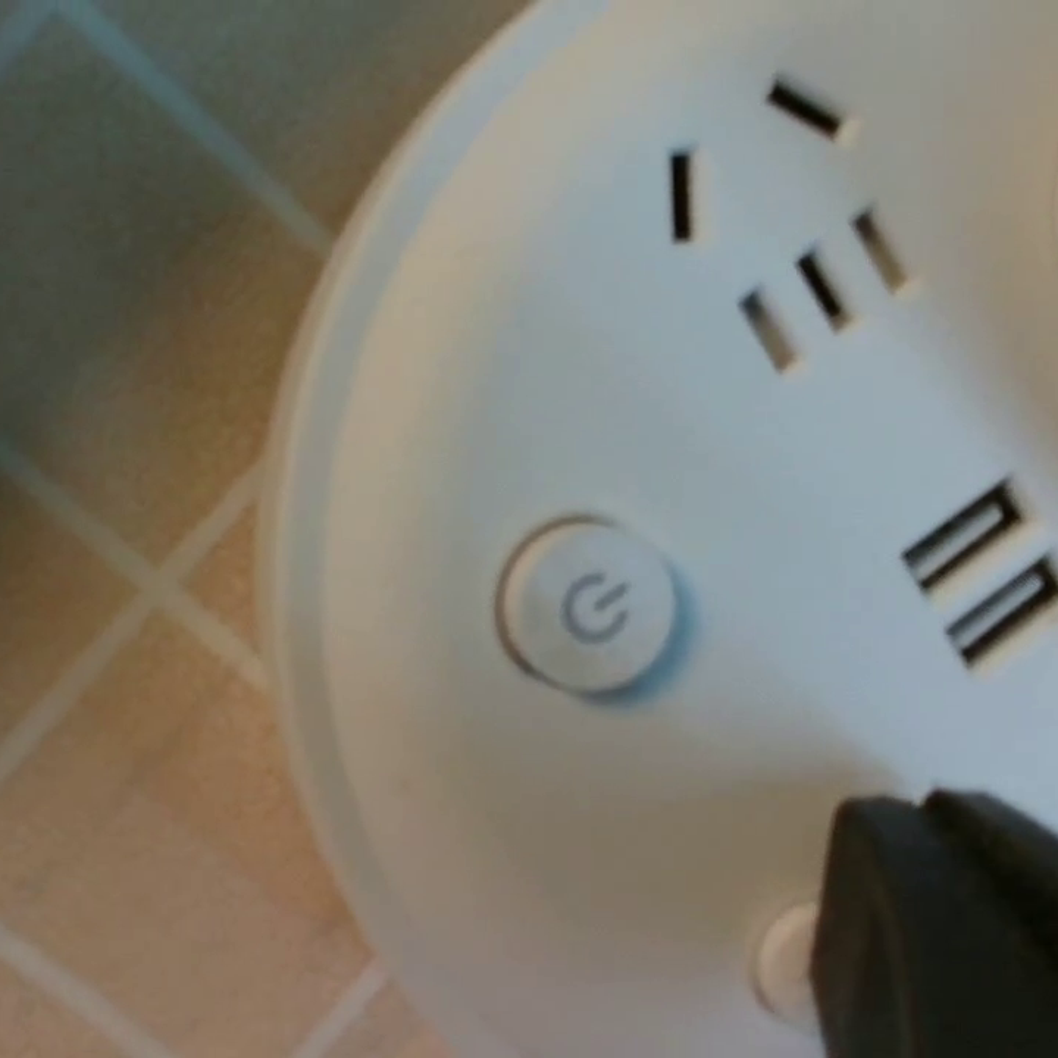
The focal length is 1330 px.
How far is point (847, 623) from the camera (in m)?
0.119
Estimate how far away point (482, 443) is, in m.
0.112
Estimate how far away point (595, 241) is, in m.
0.112
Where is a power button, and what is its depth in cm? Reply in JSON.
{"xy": [585, 604], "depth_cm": 11.4}
